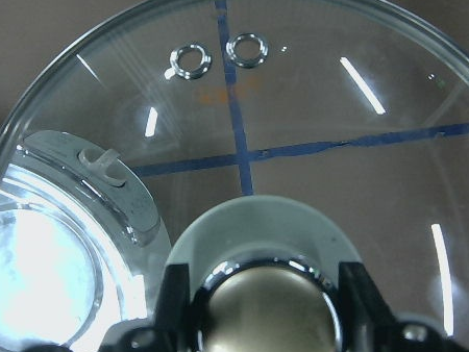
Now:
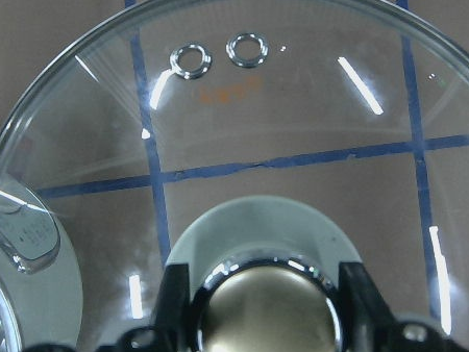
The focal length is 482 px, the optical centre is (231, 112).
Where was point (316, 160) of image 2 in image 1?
[404, 138]
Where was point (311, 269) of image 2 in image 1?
moved
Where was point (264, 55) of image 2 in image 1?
moved
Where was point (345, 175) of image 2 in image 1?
[433, 153]
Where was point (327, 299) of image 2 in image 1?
moved
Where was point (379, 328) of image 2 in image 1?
on the gripper
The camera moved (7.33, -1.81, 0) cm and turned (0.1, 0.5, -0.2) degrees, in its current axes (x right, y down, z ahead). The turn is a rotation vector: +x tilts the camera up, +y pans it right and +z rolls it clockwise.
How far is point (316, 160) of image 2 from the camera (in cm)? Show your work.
Match in image 1: (404, 138)
Lens distortion: small
Corrected for the turn = (404, 138) rotated by (-0.1, -0.5, 0.2) degrees = (399, 139)
Parallax in x = 399 - 316 = 83 px
Pixels from centre = 399 - 231 = 168 px
Depth = (focal length * move right - pixels from centre * move ahead) / parallax = (482 * 7.33 - 168 * 0) / 83 = (3533.06 - 0) / 83 = 3533.06 / 83 = 42.6 cm
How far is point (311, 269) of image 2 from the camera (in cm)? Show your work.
Match in image 1: it moved, so can't triangulate
Estimated depth: about 13.5 cm
